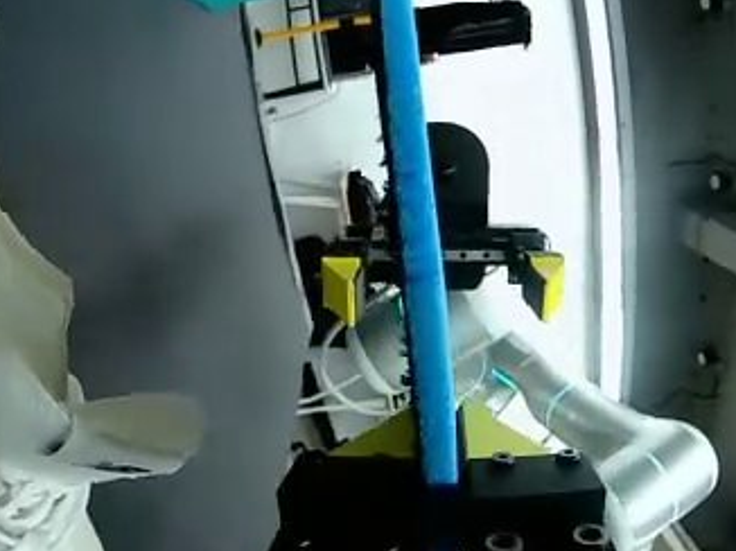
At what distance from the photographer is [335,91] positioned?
116.24 inches

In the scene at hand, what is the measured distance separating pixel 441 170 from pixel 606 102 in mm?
3079

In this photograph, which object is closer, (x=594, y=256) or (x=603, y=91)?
(x=603, y=91)

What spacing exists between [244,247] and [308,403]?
2.676 metres

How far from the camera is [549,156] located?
124.34 inches

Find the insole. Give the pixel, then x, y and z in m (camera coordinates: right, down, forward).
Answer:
(414, 170), at (0.007, -0.016, 0.074)

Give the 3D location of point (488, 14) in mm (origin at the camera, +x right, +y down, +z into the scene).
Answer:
(552, -1260, 2005)

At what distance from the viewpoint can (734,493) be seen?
8.920ft

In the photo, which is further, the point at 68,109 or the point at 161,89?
the point at 161,89

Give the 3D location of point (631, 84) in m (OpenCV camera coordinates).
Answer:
(1.722, -1.258, 2.631)

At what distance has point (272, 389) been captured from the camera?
737mm

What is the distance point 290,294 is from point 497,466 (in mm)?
907

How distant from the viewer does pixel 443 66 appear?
291.3 centimetres

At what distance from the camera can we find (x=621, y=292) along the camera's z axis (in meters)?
3.131

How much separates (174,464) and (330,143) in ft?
10.148

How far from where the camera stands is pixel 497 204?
3272 millimetres

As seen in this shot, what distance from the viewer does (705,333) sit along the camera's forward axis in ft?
10.269

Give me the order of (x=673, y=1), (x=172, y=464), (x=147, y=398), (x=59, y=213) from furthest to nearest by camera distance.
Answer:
1. (x=673, y=1)
2. (x=59, y=213)
3. (x=147, y=398)
4. (x=172, y=464)
